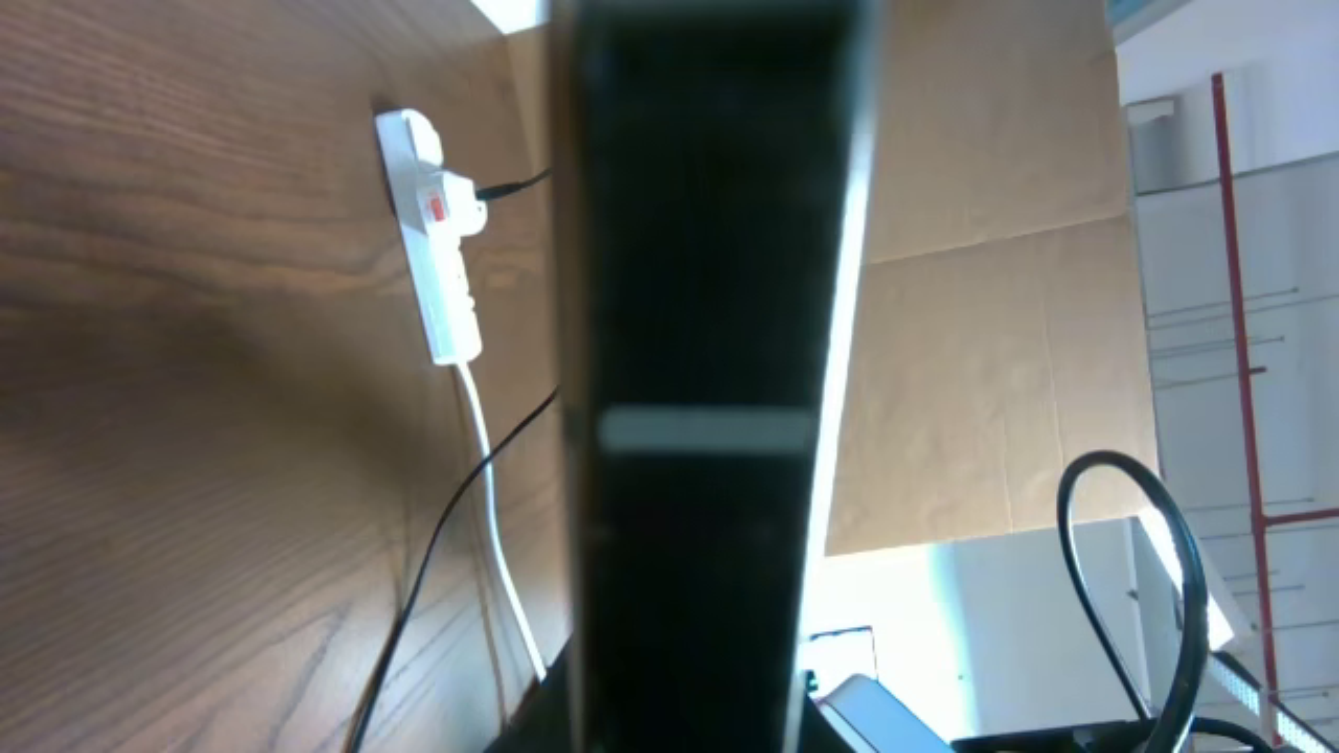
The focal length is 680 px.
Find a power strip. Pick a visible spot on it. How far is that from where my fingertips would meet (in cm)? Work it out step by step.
Where the fingertips would meet: pixel (668, 618), depth ≈ 9.5 cm
Power strip: pixel (440, 210), depth ≈ 52.6 cm
Forward = object depth - fingertip depth = 52.6 - 9.5 = 43.1 cm
Right of the fingertips ≈ -18.1 cm
Down from the fingertips ≈ -16.4 cm
Total distance = √(forward² + right² + down²) = √(43.1² + (-18.1)² + (-16.4)²) = 49.5 cm
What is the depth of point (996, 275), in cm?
90.0
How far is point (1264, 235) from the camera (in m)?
2.72
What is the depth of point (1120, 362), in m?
0.89
